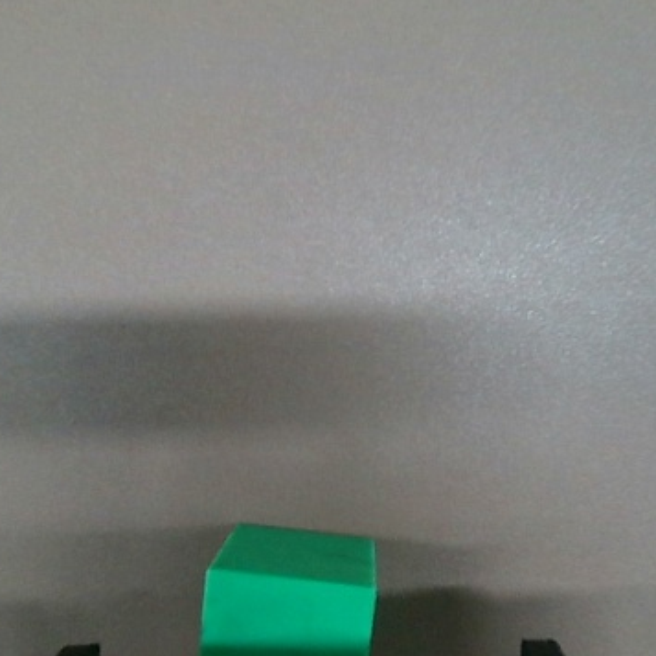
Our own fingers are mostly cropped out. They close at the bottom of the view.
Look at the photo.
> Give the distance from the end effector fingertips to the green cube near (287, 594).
The gap is 1.0 inches.
